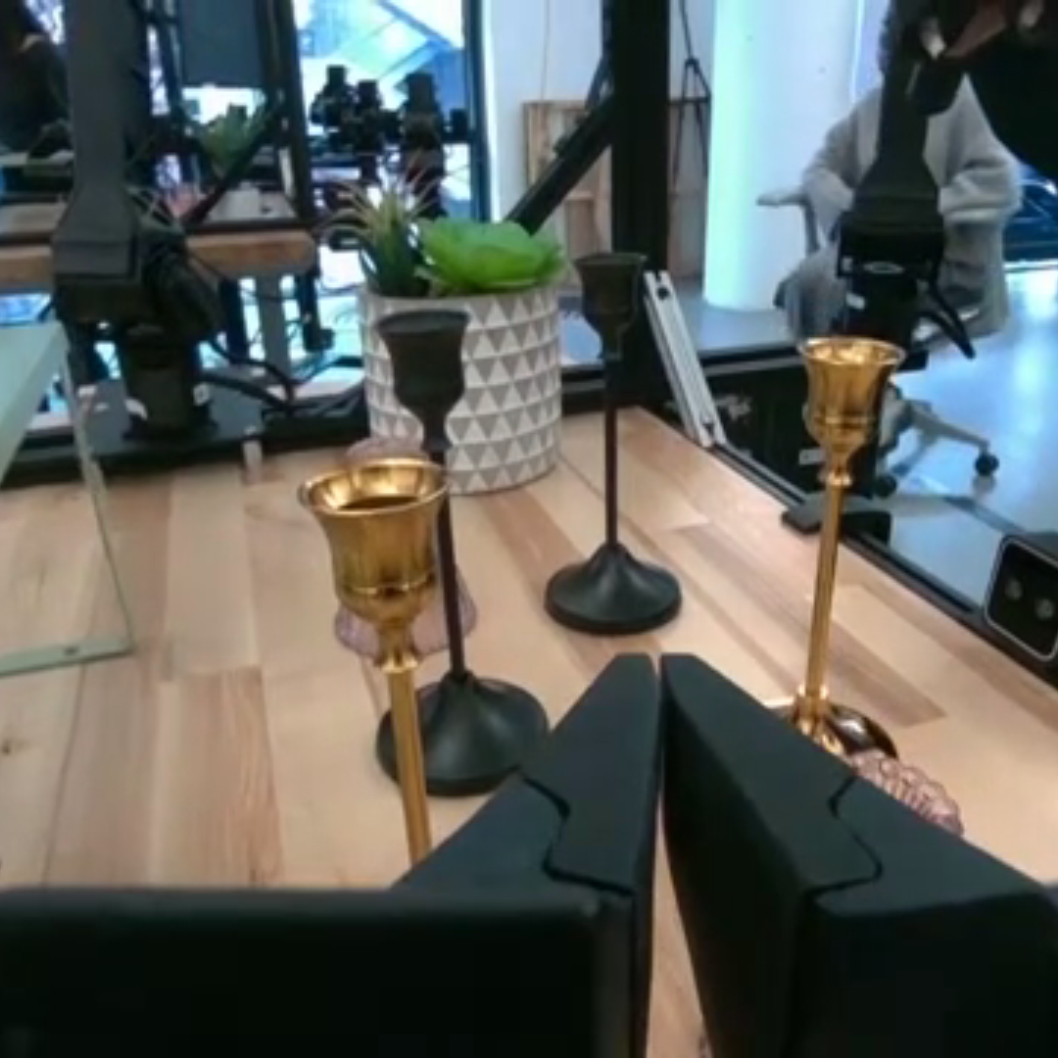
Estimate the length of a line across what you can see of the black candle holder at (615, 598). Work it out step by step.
Real size ≈ 17.7 cm
Opposite edges: (612, 254), (612, 633)
Size in pixels = 633 - 254 = 379 px
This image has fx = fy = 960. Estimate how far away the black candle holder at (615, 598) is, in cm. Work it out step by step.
Depth = focal length * real size / size in pixels = 960 * 17.7 / 379 = 44.8 cm
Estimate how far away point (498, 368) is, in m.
0.595
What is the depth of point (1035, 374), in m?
3.739
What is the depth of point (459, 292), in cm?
58.6
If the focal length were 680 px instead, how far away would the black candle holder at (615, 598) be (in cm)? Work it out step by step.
Depth = focal length * real size / size in pixels = 680 * 17.7 / 379 = 31.8 cm
